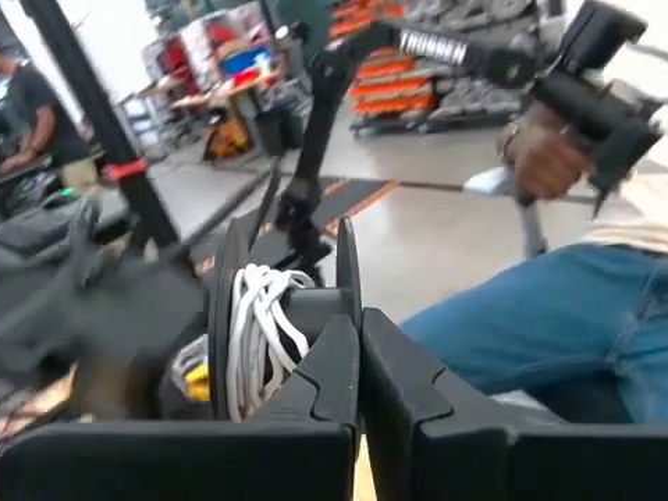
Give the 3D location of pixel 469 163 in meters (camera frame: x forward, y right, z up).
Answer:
(3.007, 0.892, 0.572)

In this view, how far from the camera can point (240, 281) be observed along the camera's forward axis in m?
0.125

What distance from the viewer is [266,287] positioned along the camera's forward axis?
12.5 cm

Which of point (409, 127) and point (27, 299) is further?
point (409, 127)

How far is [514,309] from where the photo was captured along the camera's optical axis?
71.4 cm

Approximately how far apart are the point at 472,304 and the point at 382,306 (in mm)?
1224

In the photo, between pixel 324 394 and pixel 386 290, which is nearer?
pixel 324 394

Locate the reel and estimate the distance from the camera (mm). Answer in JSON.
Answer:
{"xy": [266, 341], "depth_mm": 116}

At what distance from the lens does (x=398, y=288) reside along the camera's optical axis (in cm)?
204.6

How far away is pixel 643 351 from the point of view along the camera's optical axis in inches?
24.82

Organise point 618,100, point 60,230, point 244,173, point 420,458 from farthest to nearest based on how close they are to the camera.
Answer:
point 244,173
point 60,230
point 618,100
point 420,458

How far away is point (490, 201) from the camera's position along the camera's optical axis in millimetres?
2478

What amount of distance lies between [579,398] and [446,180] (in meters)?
2.338

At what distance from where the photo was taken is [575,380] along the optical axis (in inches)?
27.92

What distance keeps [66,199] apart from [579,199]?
84.91 inches

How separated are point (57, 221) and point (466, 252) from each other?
1.671 metres

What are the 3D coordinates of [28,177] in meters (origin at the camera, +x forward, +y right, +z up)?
(3.100, -2.167, 0.517)

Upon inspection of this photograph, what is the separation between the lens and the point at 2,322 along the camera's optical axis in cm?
28.0
